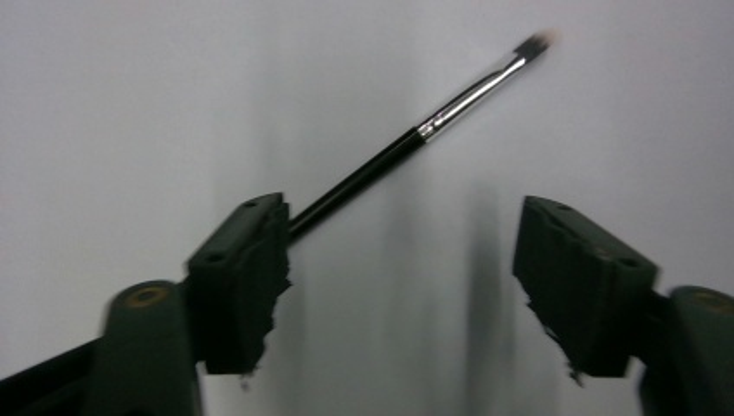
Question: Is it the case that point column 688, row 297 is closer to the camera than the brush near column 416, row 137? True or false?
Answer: true

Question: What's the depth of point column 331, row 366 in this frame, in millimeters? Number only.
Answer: 149

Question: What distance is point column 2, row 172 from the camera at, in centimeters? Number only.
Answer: 19.8

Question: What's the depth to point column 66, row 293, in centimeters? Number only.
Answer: 18.7

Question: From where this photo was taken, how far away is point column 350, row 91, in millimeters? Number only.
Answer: 146

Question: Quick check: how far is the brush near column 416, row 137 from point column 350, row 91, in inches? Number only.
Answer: 1.3

